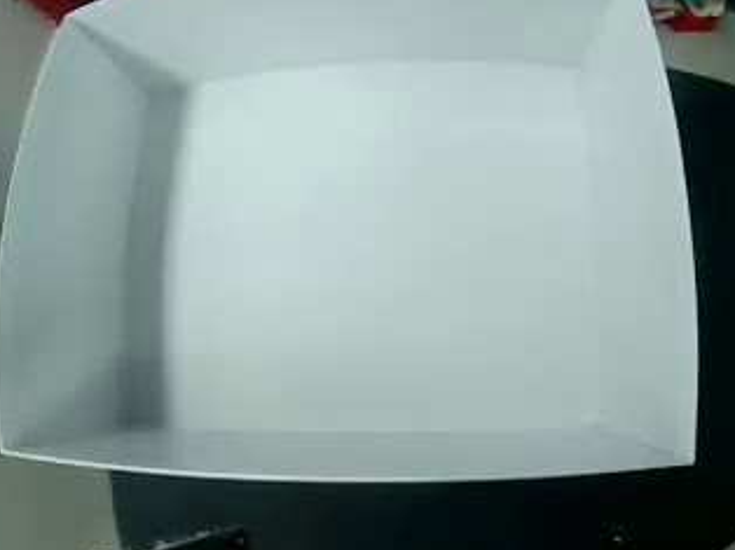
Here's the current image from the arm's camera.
**From where this photo was taken, how far away is point x=635, y=141, in mm? A rough figure will do. Answer in JSON.**
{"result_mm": 254}

**Give the depth of point x=55, y=520 relative to the camera. Answer in mm. A rough figure will do. Answer in JSON.**
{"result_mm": 964}

**From this vantage point, how far off is point x=483, y=26, in mm? A rough figure will do. Answer in JSON.**
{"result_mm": 324}

**What's the z-distance of point x=296, y=389 from the camera, in mm? A rough figure will do. Answer in JSON.**
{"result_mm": 344}

**is the camera less than 150 millimeters away from point x=591, y=176
Answer in JSON.**
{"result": false}

